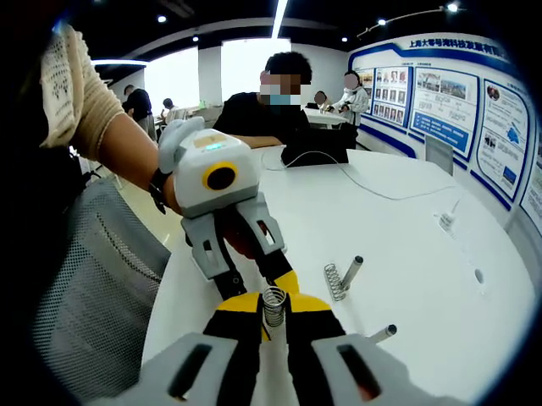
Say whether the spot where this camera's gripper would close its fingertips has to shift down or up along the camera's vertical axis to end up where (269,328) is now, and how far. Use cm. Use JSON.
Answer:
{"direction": "down", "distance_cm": 7.1}

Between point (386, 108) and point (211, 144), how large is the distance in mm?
3508

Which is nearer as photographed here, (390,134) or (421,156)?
(421,156)

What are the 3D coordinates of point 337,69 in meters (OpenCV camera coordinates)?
(1.587, -3.510, 3.269)

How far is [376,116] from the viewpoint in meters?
2.722

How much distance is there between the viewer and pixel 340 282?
210 mm

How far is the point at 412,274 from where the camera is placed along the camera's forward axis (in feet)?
0.679

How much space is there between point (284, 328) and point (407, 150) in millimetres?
3002

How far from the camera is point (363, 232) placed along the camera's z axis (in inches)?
11.49

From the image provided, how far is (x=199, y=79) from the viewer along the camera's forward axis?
320.7 centimetres

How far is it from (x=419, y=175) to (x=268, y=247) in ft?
2.387

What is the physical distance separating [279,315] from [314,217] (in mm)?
231

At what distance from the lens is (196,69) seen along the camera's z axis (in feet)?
9.830

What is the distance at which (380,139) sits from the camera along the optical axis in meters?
2.743

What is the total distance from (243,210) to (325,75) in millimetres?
4803

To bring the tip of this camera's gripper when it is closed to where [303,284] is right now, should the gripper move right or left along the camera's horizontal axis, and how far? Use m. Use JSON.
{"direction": "right", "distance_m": 0.033}

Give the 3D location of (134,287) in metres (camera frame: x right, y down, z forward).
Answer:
(-0.216, 0.121, 0.192)

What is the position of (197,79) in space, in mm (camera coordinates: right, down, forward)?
(-1845, -3114, 3174)

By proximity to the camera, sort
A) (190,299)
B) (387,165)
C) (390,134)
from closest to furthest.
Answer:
(190,299), (387,165), (390,134)

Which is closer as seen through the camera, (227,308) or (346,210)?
(227,308)

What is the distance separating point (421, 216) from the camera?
32.7cm

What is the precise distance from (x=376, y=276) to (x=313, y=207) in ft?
0.599

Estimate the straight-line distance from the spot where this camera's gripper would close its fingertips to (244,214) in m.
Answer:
0.076

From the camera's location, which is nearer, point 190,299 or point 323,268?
point 190,299

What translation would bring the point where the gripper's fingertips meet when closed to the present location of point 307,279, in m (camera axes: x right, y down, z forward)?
(0.040, 0.031, 0.095)

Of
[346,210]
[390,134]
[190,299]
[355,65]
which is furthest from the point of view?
[355,65]

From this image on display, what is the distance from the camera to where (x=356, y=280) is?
0.214 meters
